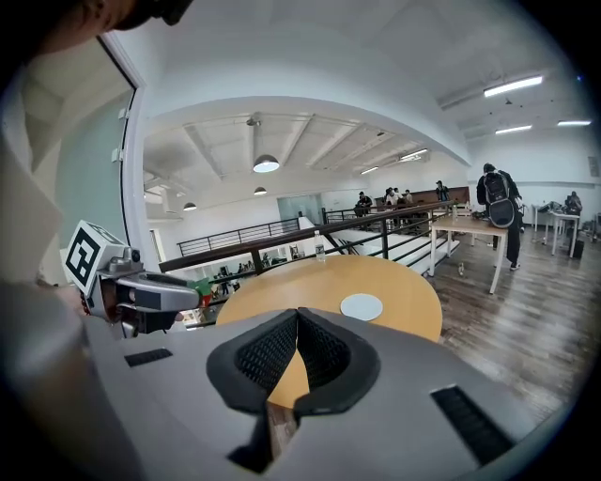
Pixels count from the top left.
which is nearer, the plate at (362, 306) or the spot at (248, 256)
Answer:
The plate at (362, 306)
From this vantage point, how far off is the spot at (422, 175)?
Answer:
4.62 m
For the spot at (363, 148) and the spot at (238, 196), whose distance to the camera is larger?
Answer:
The spot at (238, 196)
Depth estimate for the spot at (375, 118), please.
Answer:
1.33 m
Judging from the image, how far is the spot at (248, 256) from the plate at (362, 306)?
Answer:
7.03 m
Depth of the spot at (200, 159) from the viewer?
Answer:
3.73 m
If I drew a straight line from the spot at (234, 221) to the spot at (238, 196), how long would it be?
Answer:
1.15 m
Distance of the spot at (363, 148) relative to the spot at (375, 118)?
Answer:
4.59 m
